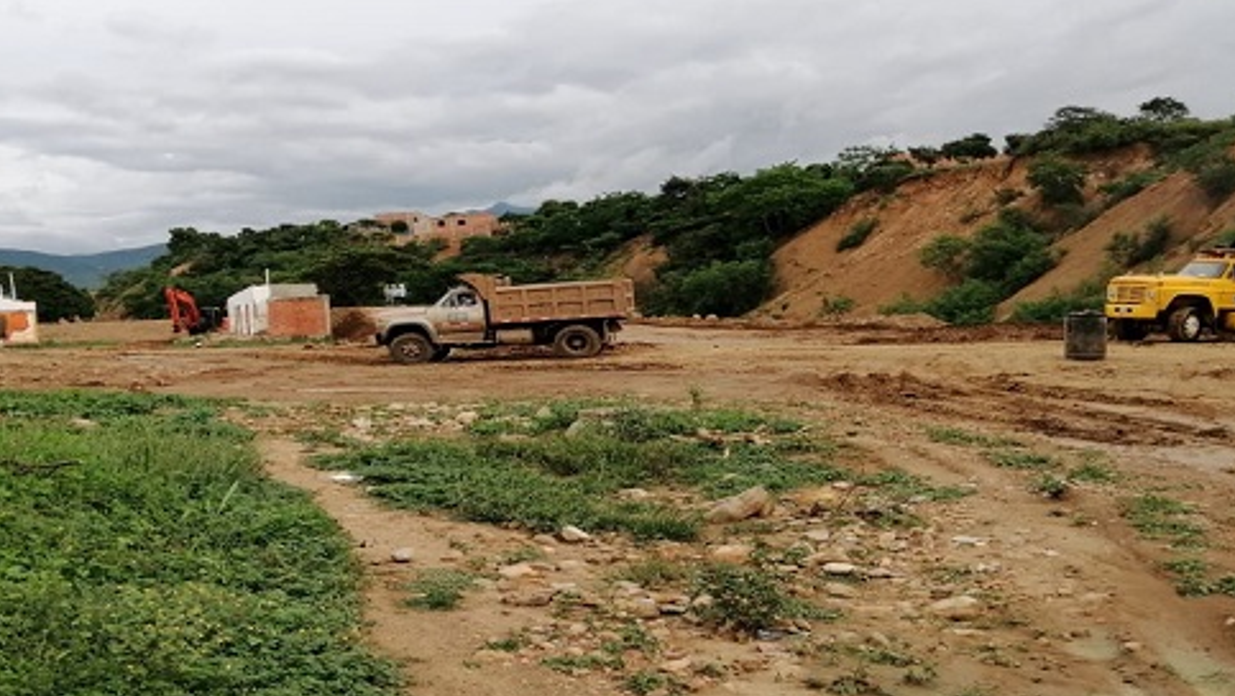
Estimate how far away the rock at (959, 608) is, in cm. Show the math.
Edge pixels: (928, 609), (984, 607)
Real size ≈ 32.1 cm
Apparent size = √((984 - 928)² + (609 - 607)²) = 56 px
Focal length ≈ 1120 px
Depth = focal length · real size / apparent size = 1120 · 32.1 / 56 = 642.0 cm
